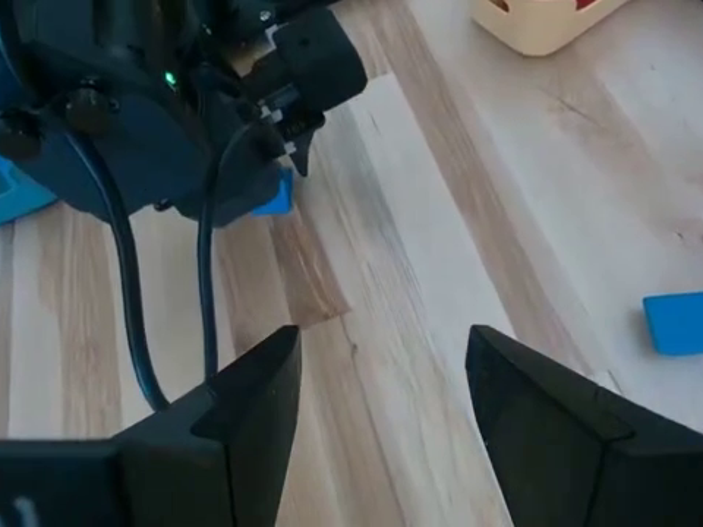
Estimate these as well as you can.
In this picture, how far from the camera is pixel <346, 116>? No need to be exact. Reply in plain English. Pixel <346, 116> is at a depth of 38 centimetres.
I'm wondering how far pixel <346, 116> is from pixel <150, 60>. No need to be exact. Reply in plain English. The distance from pixel <150, 60> to pixel <346, 116> is 23 centimetres.
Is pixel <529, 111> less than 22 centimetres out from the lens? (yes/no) no
